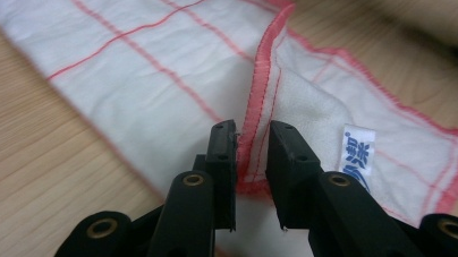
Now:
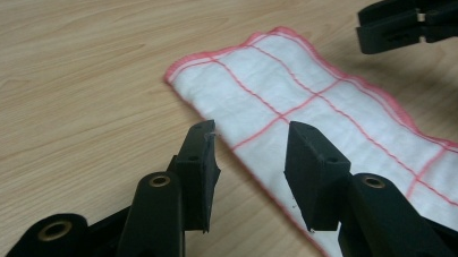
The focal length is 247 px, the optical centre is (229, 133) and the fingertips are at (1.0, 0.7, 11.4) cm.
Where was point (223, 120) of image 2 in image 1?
[36, 45]
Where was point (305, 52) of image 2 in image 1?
out of view
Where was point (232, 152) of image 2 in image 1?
[48, 82]
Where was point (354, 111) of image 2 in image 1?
[224, 22]
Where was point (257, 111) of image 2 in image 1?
[90, 33]
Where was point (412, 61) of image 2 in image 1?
out of view
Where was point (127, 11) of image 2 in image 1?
out of view
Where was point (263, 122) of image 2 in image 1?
[95, 45]
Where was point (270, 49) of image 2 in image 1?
out of view
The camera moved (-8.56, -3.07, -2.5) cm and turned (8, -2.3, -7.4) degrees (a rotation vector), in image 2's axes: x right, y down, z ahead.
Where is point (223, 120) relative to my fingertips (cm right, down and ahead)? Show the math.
In image 1: (36, 45)
Lens distortion: small
Corrected for the turn = (36, 45) rotated by (-8, 2.3, 7.4) degrees = (69, 63)
Parallax in x = 69 - 223 = -154 px
Pixels from centre = 69 - 229 = -160 px
Depth = (focal length * move right - pixels from centre * move ahead) / parallax = (247 * (-8.56) - (-160) * (-2.5)) / (-154) = (-2114.32 - 400) / (-154) = -2514.32 / (-154) = 16.3 cm
Right of the camera = (x - centre x) * depth / focal length = (223 - 229) * 16.3 / 247 = -0.4 cm
Down from the camera = (y - centre y) * depth / focal length = (120 - 133) * 16.3 / 247 = -0.9 cm
Offset = (right, down, depth) - fingertips = (-0.4, -0.9, 16.3) - (1.0, 0.7, 11.4) = (-1.4, -1.6, 4.9) cm
Between the fingers? no
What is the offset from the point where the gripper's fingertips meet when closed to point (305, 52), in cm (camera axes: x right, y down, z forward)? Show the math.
In image 1: out of view, so can't triangulate
Estimated depth ~ 22.8 cm
Right of the camera = (x - centre x) * depth / focal length = (305 - 229) * 22.8 / 247 = 7.0 cm
Down from the camera = (y - centre y) * depth / focal length = (52 - 133) * 22.8 / 247 = -7.5 cm
Offset = (right, down, depth) - fingertips = (7.0, -7.5, 22.8) - (1.0, 0.7, 11.4) = (6.0, -8.2, 11.4) cm
Between the fingers? no
